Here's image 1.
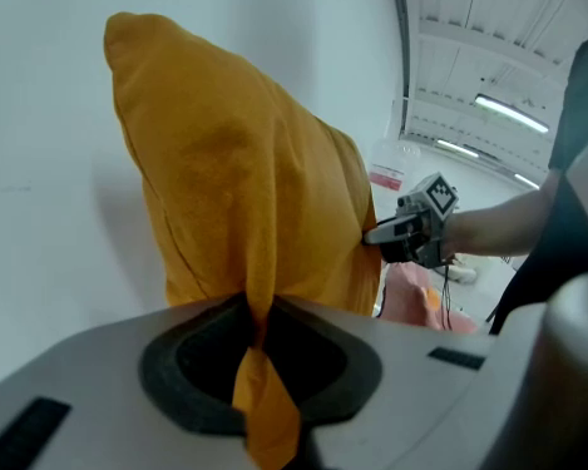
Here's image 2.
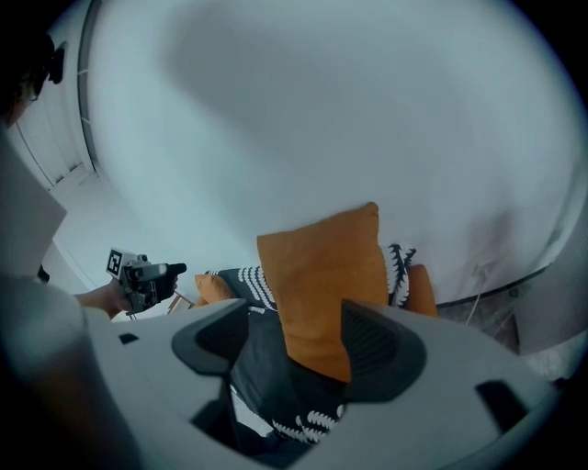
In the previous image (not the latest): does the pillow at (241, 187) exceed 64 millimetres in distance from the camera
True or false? True.
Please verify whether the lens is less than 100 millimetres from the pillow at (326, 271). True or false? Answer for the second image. False.
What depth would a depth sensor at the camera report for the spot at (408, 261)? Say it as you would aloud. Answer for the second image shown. Three hundred forty millimetres.
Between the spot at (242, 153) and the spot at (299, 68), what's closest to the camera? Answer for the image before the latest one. The spot at (242, 153).
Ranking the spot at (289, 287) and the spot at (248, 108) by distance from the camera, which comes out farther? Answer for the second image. The spot at (289, 287).
